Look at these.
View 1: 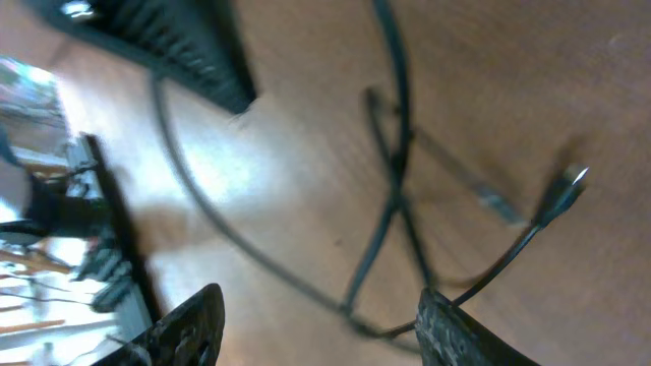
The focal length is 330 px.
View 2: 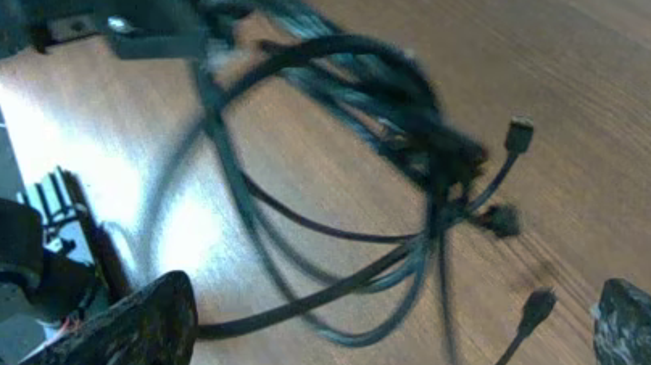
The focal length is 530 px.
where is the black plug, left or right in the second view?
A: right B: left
A
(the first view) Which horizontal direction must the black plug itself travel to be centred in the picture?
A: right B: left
B
